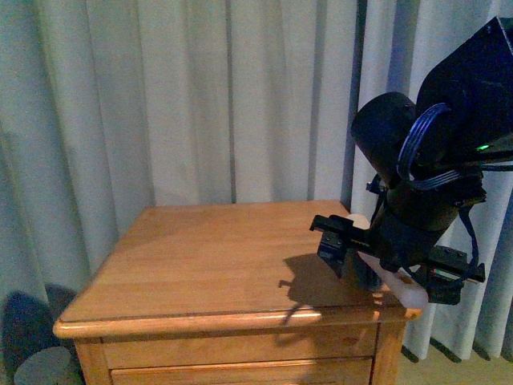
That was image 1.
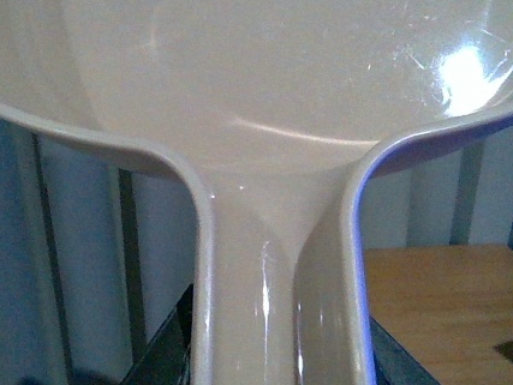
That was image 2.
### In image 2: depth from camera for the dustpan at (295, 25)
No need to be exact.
7 in

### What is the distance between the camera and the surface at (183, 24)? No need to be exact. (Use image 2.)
7 in

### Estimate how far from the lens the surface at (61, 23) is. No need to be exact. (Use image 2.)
7 in

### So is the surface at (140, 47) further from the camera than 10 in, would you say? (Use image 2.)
No

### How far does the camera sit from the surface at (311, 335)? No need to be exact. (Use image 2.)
3 in

